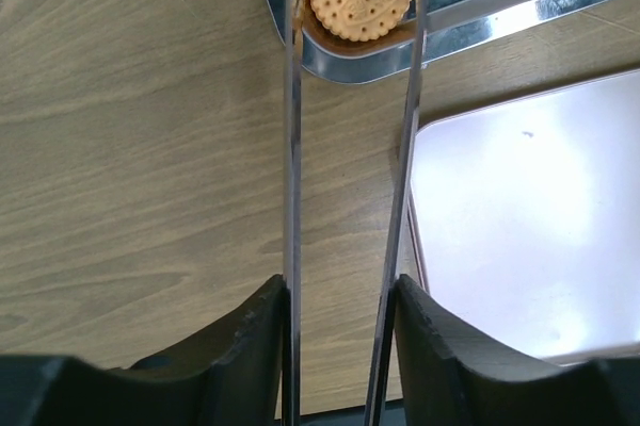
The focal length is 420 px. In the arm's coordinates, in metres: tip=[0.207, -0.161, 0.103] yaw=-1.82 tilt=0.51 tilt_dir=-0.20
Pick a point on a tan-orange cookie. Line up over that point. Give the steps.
Tan-orange cookie: at (360, 5)
Where the gripper would land: (346, 204)
Error right in the picture ≈ 0.008 m
Error up in the picture ≈ 0.099 m
Picture right, in the arm's axes = (cos(yaw), sin(yaw)) = (cos(-1.82), sin(-1.82)) = (-0.247, -0.969)
Picture up, in the arm's axes = (-sin(yaw), cos(yaw)) = (0.969, -0.247)
Move = error right × picture right + error up × picture up = 0.008 × (-0.247, -0.969) + 0.099 × (0.969, -0.247) = (0.094, -0.032) m
Goal = tip + move = (0.207, -0.161) + (0.094, -0.032) = (0.301, -0.193) m
Length of the move = √(0.094² + (-0.032)²) = 0.099 m
Lined up already (within 0.02 m)? 0.099 ≥ 0.02, so no
